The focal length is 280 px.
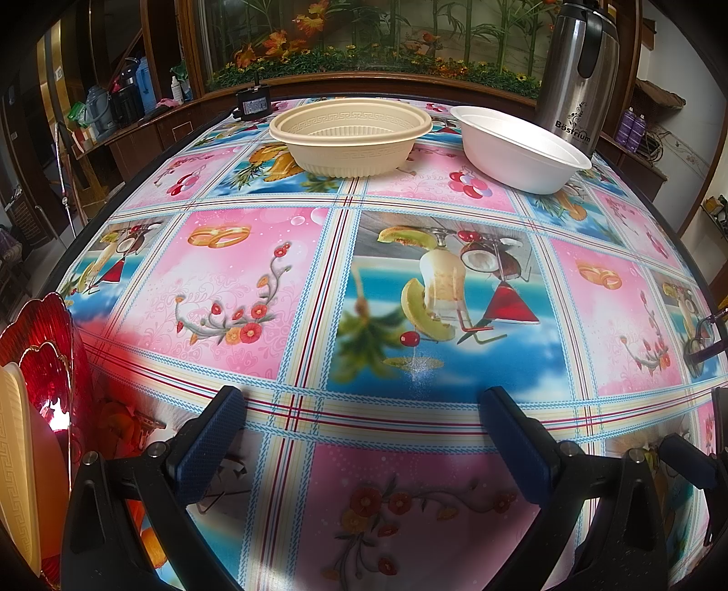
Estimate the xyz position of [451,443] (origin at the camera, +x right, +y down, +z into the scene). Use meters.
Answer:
(0.036, 0.057, 0.101)

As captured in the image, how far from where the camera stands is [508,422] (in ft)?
0.272

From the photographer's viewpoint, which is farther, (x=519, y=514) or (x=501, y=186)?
(x=501, y=186)

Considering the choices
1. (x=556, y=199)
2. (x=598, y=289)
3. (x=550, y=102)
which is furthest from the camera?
(x=550, y=102)

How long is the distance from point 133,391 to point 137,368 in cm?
1.4

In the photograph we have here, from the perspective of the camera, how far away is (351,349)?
12.8 cm

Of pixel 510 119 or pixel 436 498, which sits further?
pixel 510 119

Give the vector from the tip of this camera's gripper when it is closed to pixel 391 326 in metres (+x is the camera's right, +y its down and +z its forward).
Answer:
(0.014, -0.025, 0.005)

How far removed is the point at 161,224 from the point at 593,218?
16.73 inches

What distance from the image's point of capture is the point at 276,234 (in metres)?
0.177

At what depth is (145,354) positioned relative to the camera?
0.123 m

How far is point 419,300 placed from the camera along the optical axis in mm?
145

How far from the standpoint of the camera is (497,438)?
9.1cm

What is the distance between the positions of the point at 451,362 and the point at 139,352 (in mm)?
172

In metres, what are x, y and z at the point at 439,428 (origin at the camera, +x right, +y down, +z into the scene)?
(0.032, 0.051, 0.106)

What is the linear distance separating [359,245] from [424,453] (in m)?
0.123

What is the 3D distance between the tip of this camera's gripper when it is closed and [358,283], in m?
0.052

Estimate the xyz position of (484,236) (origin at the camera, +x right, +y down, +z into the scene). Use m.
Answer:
(0.084, -0.048, 0.177)

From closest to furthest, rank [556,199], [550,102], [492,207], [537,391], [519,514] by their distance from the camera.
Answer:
[519,514], [537,391], [492,207], [556,199], [550,102]

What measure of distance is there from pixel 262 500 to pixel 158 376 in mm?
85

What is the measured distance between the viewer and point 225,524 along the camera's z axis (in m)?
0.077

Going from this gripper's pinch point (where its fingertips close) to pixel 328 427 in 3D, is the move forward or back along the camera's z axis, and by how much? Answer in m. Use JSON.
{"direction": "back", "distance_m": 0.024}

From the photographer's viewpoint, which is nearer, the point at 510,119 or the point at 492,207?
the point at 492,207

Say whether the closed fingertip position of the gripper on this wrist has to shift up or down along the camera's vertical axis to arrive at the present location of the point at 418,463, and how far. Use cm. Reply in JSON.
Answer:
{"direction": "down", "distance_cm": 2.7}

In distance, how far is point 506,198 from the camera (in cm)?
21.1

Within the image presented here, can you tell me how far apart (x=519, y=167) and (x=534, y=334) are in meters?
0.148

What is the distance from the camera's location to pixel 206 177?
242 millimetres
